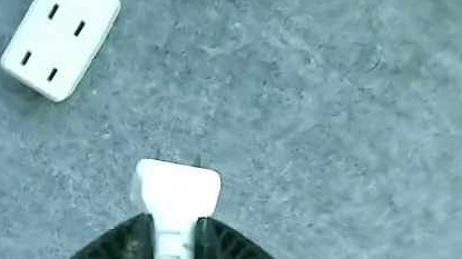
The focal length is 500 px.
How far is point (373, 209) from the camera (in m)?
0.237
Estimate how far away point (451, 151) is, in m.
0.233
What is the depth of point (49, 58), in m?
0.207
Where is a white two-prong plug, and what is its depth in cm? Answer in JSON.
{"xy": [176, 189], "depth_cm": 13.9}
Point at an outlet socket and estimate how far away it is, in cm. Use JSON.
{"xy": [61, 33], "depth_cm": 20.6}
